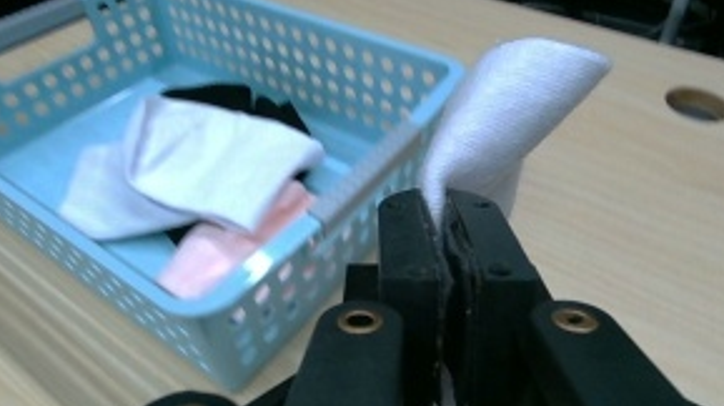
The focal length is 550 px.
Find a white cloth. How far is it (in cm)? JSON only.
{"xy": [204, 161], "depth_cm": 32.7}
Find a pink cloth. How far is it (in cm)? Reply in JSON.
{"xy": [214, 246], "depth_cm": 30.0}
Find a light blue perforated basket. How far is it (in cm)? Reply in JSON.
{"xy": [3, 119], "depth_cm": 37.6}
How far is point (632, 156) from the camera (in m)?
0.384
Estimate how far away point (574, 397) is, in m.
0.057
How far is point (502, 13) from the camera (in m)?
0.547
